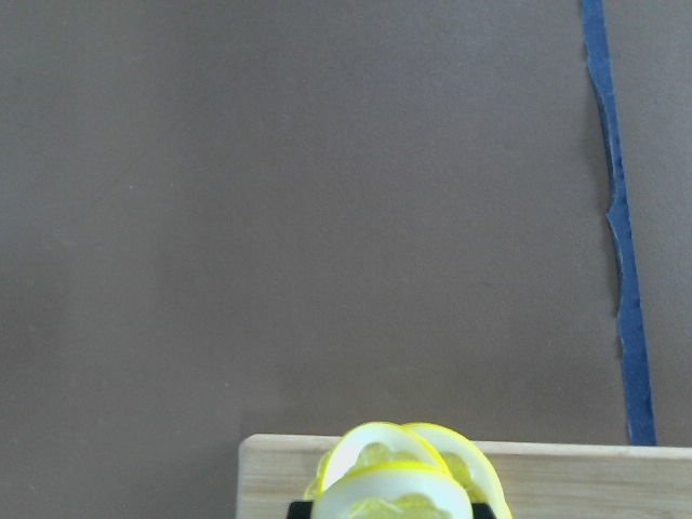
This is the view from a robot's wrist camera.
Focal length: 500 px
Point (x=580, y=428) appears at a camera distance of 0.200 meters.
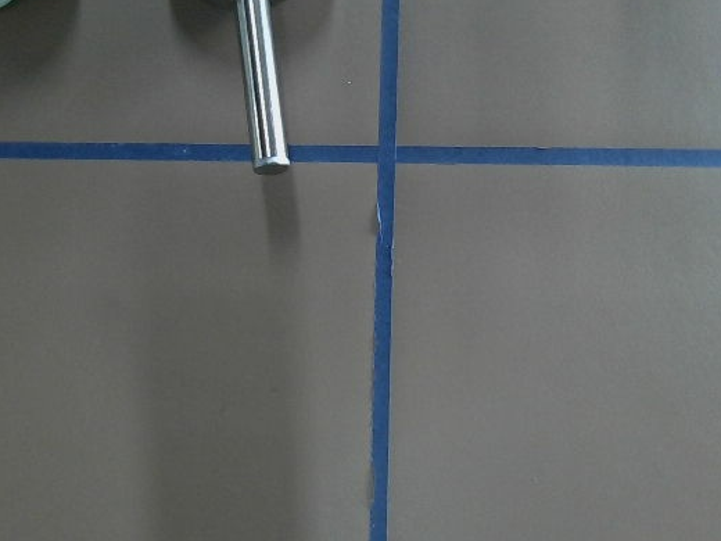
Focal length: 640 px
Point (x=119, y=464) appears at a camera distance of 0.372 meters.
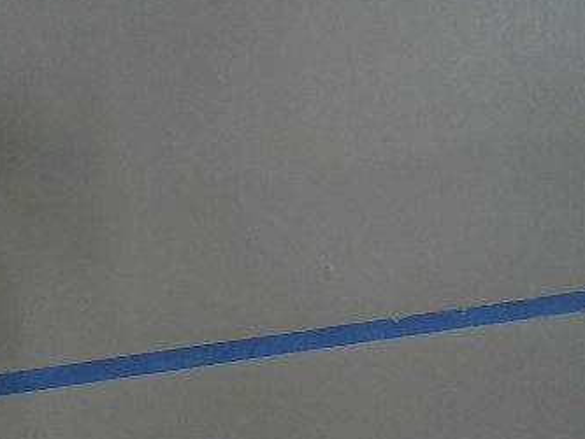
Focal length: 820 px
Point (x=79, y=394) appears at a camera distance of 0.377 meters.
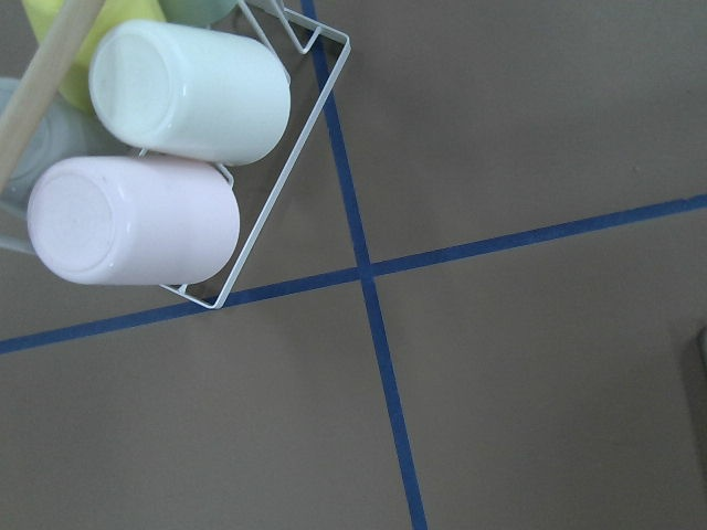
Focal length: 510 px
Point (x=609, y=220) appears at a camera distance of 0.367 meters.
